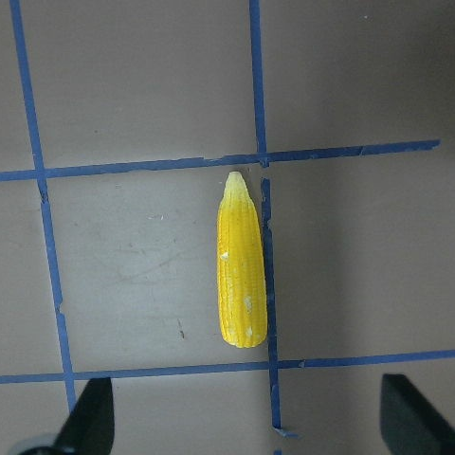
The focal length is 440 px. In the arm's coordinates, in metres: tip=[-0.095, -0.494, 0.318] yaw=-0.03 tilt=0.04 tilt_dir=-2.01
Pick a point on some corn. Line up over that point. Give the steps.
Corn: pixel (241, 280)
Spot straight below the gripper: (227, 246)
Offset right in the picture ≈ 0.013 m
Offset up in the picture ≈ -0.035 m
Picture right, in the arm's axes = (cos(yaw), sin(yaw)) = (cos(-0.03), sin(-0.03)) = (1.000, -0.030)
Picture up, in the arm's axes = (-sin(yaw), cos(yaw)) = (0.030, 1.000)
Move = offset right * picture right + offset up * picture up = 0.013 * (1.000, -0.030) + (-0.035) * (0.030, 1.000) = (0.012, -0.035) m
Goal = tip + move = (-0.095, -0.494) + (0.012, -0.035) = (-0.083, -0.529) m
Length of the move = sqrt(0.012^2 + (-0.035)^2) = 0.037 m
Lined up before the move (within 0.02 m)? 0.037 >= 0.02, so no
